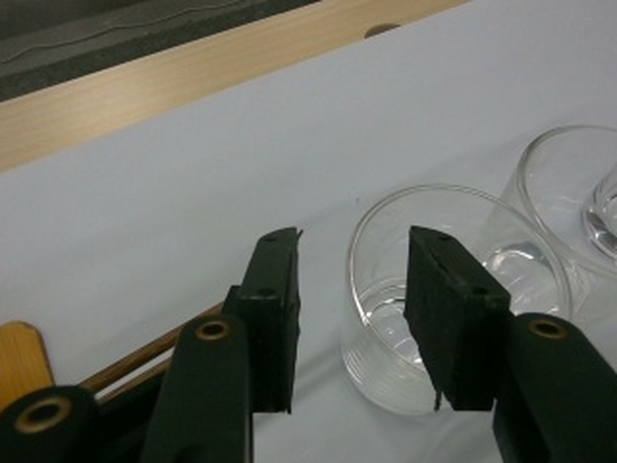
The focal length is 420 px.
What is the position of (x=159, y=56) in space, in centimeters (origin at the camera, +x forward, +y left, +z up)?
(35.7, 12.6, 14.8)

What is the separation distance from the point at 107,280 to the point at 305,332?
11.0 cm

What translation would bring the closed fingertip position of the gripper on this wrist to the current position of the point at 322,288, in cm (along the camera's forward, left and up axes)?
(11.1, 0.5, -2.3)

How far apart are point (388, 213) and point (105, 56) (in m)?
1.512

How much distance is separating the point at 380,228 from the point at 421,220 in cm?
2.1

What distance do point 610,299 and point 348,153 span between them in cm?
16.8

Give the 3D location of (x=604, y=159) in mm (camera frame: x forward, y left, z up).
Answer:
(179, -130, 32)

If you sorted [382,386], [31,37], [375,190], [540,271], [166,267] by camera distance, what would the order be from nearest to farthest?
[540,271] < [382,386] < [166,267] < [375,190] < [31,37]

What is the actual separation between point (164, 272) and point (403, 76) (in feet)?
0.732

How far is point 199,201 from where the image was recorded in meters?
0.253

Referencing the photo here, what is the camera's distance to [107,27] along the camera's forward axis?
4.786ft

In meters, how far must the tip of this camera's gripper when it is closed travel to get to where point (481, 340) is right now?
0.046

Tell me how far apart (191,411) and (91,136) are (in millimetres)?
308

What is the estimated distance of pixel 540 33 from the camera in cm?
34.7

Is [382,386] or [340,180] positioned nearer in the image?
[382,386]

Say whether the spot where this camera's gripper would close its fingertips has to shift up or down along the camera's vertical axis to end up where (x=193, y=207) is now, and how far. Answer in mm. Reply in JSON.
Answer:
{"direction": "up", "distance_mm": 22}

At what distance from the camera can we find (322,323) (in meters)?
0.214

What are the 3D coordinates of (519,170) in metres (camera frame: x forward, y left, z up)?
(0.159, -0.082, 0.023)

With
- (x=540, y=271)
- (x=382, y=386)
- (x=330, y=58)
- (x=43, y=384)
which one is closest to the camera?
(x=540, y=271)

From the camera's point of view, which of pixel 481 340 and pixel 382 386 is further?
pixel 382 386

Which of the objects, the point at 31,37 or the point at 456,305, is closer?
the point at 456,305

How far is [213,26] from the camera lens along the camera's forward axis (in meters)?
1.471

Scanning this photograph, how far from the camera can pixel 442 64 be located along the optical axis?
323 millimetres

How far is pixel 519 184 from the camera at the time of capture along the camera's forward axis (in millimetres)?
154

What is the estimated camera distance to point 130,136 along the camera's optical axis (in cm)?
28.1

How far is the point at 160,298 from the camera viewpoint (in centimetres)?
22.1

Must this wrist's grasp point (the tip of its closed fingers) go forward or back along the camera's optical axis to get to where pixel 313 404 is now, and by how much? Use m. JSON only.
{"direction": "forward", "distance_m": 0.081}
